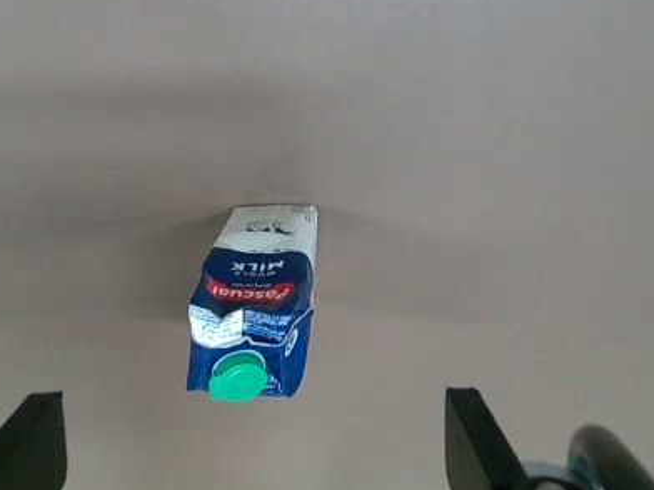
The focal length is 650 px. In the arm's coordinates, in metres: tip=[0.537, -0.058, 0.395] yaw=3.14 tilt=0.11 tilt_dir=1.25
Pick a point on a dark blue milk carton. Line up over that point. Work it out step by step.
Dark blue milk carton: pixel (251, 305)
Going straight down, the gripper lands at: (296, 133)
Error right in the image ~ -0.023 m
Error up in the image ~ -0.073 m
Image right, in the arm's axes = (cos(yaw), sin(yaw)) = (cos(3.14), sin(3.14)) = (-1.000, 0.002)
Image up, in the arm's axes = (-sin(yaw), cos(yaw)) = (-0.002, -1.000)
Move = error right * image right + error up * image up = -0.023 * (-1.000, 0.002) + (-0.073) * (-0.002, -1.000) = (0.023, 0.073) m
Target = tip + move = (0.537, -0.058) + (0.023, 0.073) = (0.560, 0.015) m
Distance to move = sqrt(0.023**2 + 0.073**2) = 0.077 m
Lined up before moving (within 0.02 m)? 0.077 >= 0.02, so no
